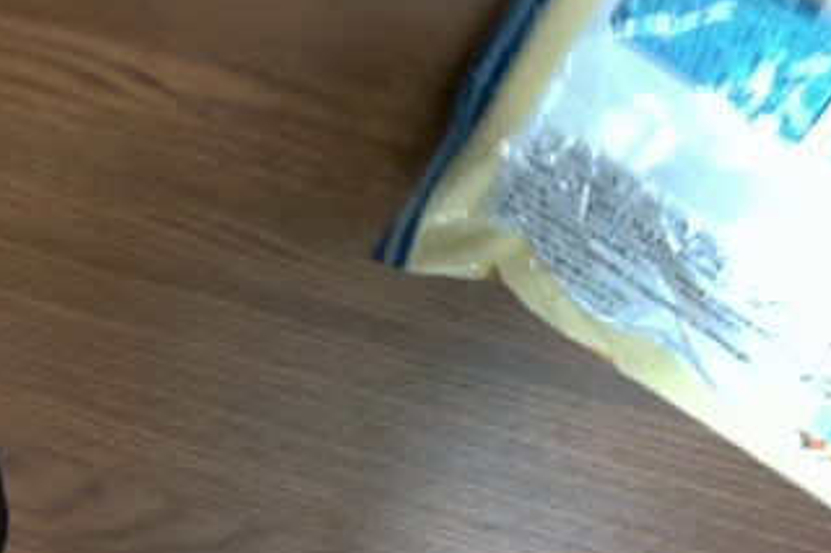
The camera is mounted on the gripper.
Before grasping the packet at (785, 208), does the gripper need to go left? No.
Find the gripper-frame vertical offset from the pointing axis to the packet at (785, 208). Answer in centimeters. down by 3.1
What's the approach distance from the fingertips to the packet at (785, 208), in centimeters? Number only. 12.8
